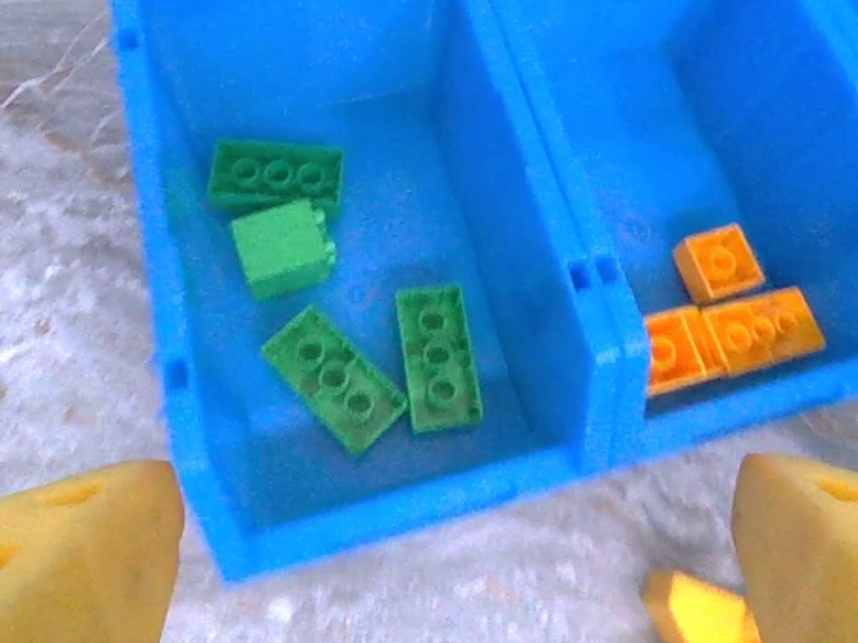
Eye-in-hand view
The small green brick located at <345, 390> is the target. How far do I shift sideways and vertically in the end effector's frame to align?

Left by 4.8 centimeters, then down by 13.9 centimeters.

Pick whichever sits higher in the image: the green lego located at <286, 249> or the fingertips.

The green lego located at <286, 249>.

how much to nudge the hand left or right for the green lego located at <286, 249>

Left by 7.6 centimeters.

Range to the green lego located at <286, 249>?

34.0 centimeters.

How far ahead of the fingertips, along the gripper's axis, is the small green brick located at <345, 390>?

19.7 centimeters.

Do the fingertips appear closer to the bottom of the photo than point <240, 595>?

No.

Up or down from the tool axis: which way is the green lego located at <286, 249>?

Down.

